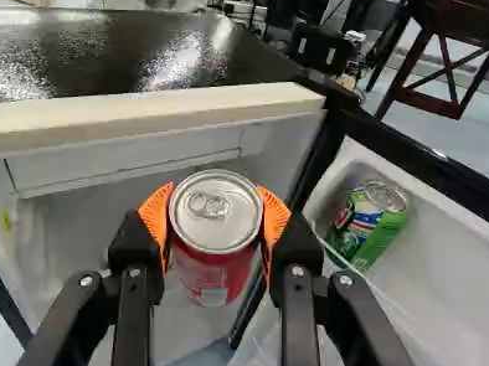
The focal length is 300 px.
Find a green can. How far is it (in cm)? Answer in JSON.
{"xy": [374, 216], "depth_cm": 33.2}
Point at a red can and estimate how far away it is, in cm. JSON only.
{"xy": [216, 204], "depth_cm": 15.6}
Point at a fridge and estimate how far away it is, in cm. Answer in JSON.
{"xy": [51, 119], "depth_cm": 26.6}
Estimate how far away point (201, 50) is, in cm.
46.6
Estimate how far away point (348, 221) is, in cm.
36.0
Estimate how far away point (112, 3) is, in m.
3.21
